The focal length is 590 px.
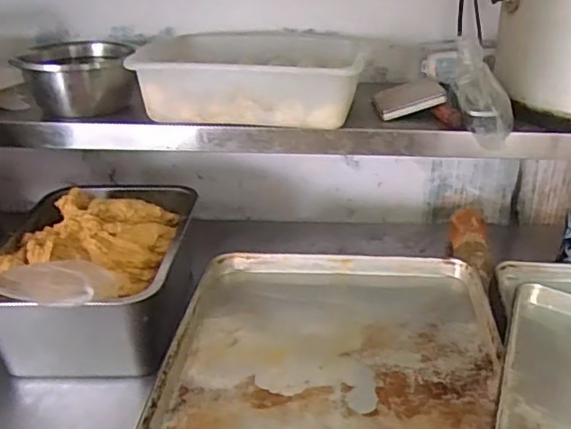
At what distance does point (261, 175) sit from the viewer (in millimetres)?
1283

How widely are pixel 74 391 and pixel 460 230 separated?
2.317 feet

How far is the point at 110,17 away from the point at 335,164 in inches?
20.71

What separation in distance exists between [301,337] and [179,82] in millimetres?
406

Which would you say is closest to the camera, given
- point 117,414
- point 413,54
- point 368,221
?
point 117,414

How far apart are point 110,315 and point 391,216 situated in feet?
2.18

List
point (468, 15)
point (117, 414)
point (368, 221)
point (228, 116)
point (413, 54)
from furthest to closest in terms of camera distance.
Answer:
point (368, 221), point (413, 54), point (468, 15), point (228, 116), point (117, 414)

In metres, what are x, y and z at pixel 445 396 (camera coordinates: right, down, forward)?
(0.186, 0.212, 0.671)

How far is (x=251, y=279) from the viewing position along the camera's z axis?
89.0 centimetres

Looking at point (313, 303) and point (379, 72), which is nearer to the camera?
point (313, 303)

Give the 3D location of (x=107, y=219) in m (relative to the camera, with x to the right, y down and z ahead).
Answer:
(-0.268, 0.008, 0.914)

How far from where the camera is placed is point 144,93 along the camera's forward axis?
90.0cm

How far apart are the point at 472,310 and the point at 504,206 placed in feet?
1.63

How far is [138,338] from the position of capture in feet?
2.75

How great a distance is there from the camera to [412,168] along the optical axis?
4.024ft

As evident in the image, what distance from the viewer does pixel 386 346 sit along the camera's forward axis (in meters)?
0.75

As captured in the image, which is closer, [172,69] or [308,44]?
[172,69]

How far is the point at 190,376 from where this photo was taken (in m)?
0.73

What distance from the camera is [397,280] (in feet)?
2.91

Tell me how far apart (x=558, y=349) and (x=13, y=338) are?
723 mm

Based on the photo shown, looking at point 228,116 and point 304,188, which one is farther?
point 304,188

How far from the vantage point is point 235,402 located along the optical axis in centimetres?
68.2

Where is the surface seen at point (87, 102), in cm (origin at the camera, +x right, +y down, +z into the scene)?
(-31.9, -18.1, 98.2)
